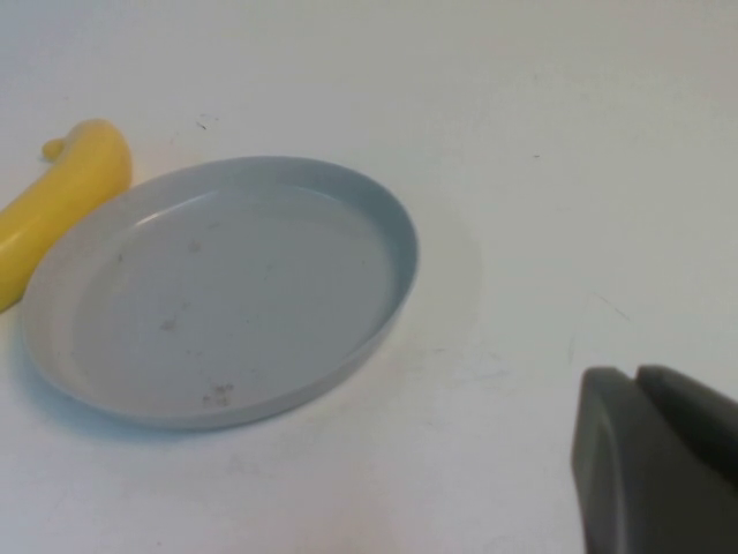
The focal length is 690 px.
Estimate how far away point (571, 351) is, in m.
0.298
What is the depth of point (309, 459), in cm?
26.7
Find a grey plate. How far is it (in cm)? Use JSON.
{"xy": [230, 299], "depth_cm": 33.7}
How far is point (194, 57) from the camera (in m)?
0.545
